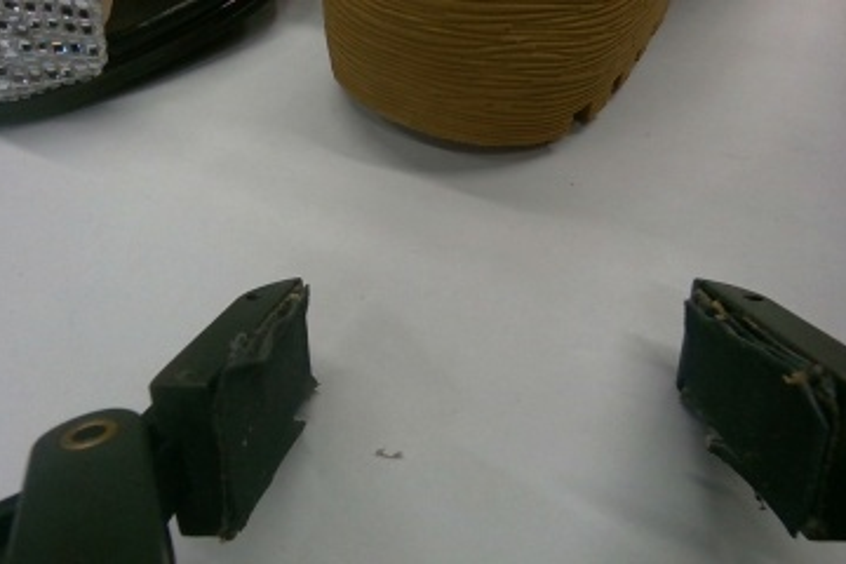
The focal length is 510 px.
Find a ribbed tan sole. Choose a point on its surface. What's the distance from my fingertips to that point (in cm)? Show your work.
Where the fingertips would meet: at (490, 311), depth ≈ 11.2 cm
Ribbed tan sole: at (480, 71), depth ≈ 11.8 cm
Ahead = object depth - fingertip depth = 11.8 - 11.2 = 0.6 cm
Right of the fingertips ≈ -0.2 cm
Down from the fingertips ≈ -5.5 cm
Total distance = √(ahead² + right² + down²) = √(0.6² + (-0.2)² + (-5.5)²) = 5.5 cm
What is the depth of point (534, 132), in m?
0.132
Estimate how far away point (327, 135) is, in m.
0.147
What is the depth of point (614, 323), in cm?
11.2
